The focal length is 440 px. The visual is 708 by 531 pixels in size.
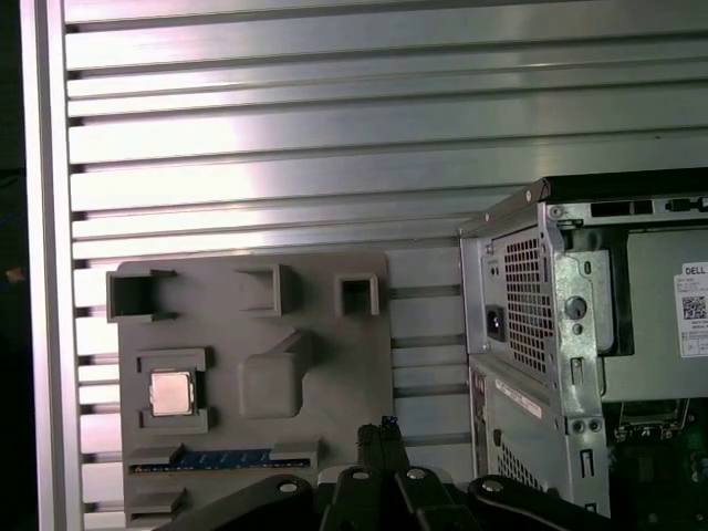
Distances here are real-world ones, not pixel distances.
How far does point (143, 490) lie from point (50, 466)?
8.3 cm

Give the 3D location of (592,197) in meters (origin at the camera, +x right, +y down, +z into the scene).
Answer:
(0.103, -0.032, 0.188)

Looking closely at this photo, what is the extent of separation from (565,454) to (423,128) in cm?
26.7

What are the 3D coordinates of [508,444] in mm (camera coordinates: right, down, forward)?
(92, 103, 259)

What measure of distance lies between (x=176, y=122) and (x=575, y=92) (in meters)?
0.335

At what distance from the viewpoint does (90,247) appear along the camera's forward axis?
0.362 meters

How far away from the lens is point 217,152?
36.3 centimetres

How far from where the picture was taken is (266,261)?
1.171 feet

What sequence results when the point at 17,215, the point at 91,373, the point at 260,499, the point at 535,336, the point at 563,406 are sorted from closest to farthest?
the point at 260,499
the point at 563,406
the point at 535,336
the point at 91,373
the point at 17,215

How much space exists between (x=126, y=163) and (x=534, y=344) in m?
0.343

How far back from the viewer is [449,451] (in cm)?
35.1

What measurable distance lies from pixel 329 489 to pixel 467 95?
0.340m

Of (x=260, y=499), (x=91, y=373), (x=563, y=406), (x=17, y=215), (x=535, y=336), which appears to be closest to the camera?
(x=260, y=499)

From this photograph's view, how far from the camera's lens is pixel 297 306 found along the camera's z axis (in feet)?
1.158

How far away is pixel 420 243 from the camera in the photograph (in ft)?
1.177

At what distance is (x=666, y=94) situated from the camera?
0.361m

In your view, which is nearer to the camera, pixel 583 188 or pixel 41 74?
pixel 583 188

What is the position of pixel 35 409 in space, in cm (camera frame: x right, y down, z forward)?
(-26.5, 11.6, 36.0)

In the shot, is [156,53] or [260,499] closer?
[260,499]

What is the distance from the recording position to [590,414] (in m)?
0.182

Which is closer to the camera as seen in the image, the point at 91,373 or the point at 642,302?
the point at 642,302

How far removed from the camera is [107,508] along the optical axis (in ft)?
1.167

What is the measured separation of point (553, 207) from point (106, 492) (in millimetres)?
395
